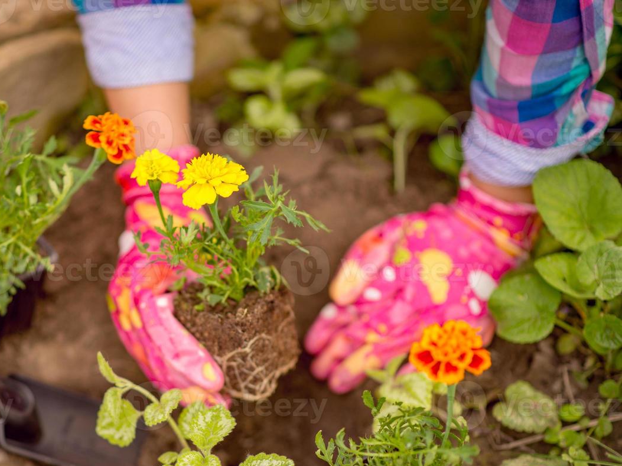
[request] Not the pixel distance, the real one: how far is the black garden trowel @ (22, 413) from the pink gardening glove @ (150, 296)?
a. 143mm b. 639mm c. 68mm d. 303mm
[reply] a.
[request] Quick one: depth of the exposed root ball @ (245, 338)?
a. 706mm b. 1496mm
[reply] a.
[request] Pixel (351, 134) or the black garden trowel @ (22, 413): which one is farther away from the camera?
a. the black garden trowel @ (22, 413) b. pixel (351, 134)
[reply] b.
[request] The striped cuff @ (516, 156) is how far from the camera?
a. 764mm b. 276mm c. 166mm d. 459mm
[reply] a.
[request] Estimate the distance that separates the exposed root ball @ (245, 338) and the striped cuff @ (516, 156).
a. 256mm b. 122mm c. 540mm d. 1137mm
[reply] a.
